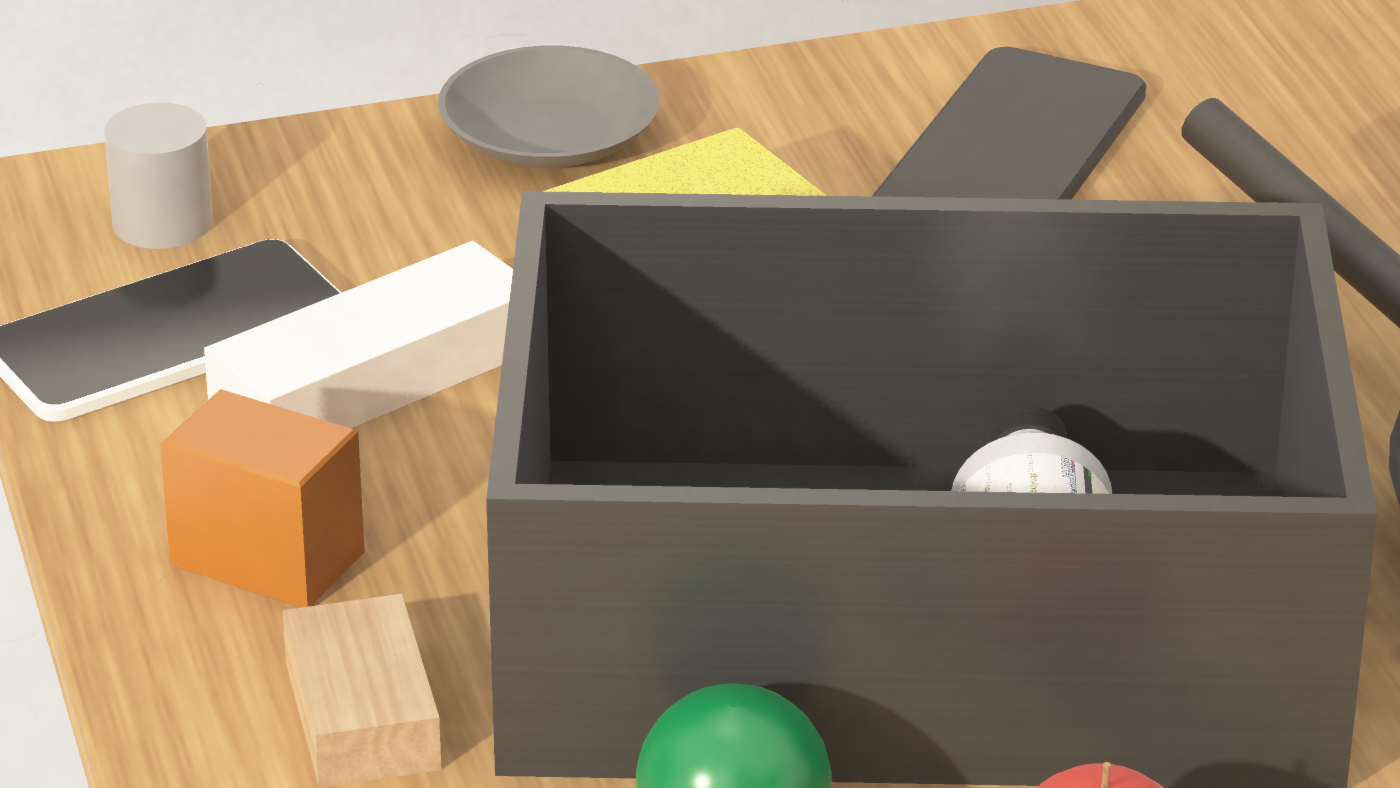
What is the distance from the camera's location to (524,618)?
1.49 meters

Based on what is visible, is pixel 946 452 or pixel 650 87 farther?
pixel 650 87

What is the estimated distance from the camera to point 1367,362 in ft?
5.75

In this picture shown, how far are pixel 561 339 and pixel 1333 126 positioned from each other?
1.401ft

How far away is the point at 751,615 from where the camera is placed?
58.67 inches

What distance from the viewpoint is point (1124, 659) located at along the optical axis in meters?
1.50

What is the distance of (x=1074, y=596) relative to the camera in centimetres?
148.2

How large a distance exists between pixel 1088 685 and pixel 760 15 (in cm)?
73.1

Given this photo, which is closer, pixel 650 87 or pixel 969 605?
pixel 969 605

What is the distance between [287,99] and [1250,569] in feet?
2.54

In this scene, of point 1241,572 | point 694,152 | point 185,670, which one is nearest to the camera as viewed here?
point 1241,572

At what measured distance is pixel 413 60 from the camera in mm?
2123

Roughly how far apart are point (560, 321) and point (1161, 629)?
28.9 centimetres

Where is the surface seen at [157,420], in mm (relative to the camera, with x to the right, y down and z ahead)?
(-215, 10, 1717)

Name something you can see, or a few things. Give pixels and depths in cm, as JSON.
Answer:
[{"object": "bowl", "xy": [548, 105], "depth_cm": 191.5}, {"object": "cylinder", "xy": [159, 175], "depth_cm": 180.3}]

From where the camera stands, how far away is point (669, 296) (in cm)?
164.5

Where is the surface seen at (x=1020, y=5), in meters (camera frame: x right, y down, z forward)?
(0.163, -0.198, 2.208)

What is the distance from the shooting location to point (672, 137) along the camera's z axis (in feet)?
6.23
